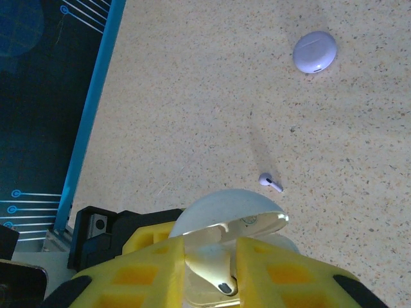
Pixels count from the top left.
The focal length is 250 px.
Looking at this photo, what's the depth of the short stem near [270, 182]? 305 mm.
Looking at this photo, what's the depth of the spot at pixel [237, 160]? 350 mm.
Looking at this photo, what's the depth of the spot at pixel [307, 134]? 301 mm.
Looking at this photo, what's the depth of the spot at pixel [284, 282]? 72 mm.
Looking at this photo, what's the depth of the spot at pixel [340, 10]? 303 mm.
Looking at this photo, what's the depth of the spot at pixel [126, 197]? 472 mm.
